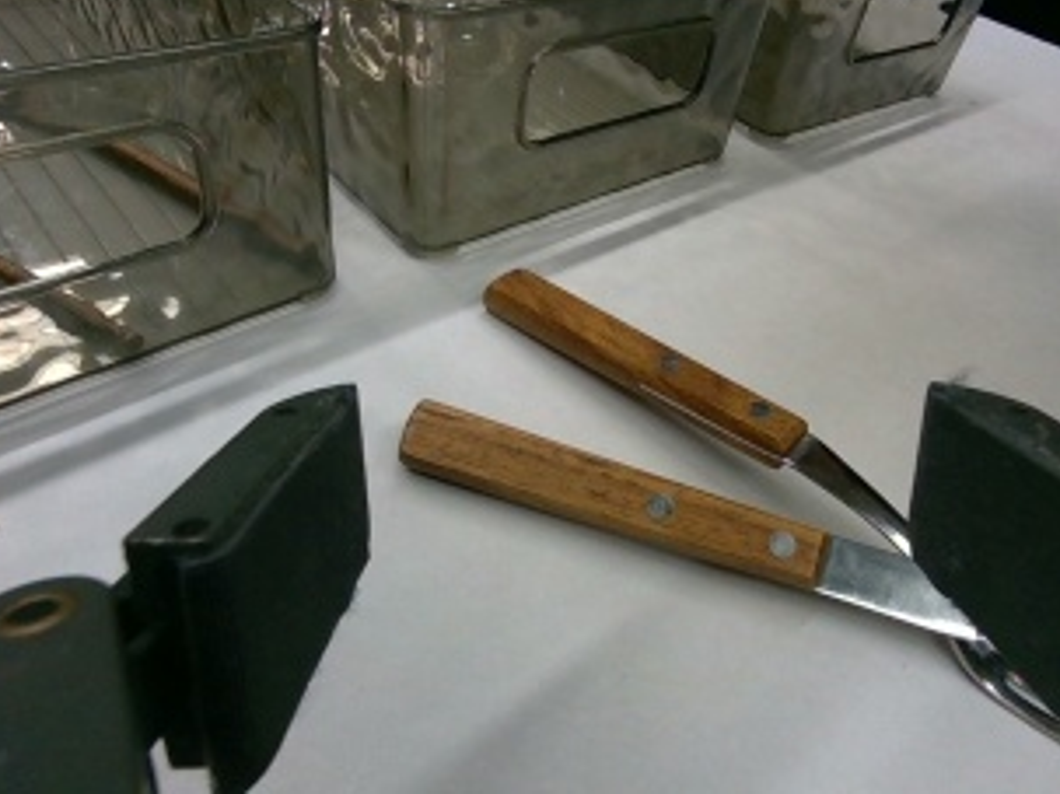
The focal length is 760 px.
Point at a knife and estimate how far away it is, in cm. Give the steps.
Pixel: (470, 452)
Edge pixels: (683, 555), (704, 492)
Size in the image = sqrt((704 - 683)**2 + (555 - 492)**2) = 66 px
True size ~ 1.5 cm
Distance = focal length * true size / size in the image = 760 * 1.5 / 66 = 17.3 cm
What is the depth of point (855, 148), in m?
0.344
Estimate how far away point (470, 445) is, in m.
0.174
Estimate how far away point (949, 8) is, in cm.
35.7
